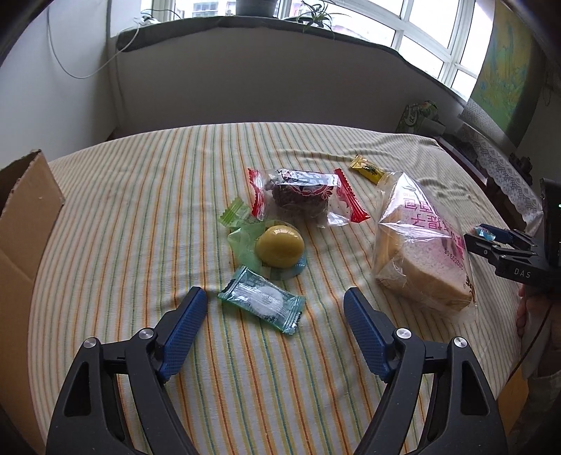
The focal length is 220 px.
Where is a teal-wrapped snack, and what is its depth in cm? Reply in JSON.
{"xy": [262, 304], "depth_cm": 11.2}
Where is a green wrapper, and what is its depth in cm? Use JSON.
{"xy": [276, 247], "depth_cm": 12.4}
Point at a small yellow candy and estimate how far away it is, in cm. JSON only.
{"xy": [369, 169], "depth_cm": 20.9}
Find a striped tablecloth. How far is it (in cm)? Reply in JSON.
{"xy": [141, 210], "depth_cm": 14.4}
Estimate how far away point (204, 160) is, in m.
0.190
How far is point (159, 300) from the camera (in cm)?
10.6
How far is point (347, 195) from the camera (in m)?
0.159
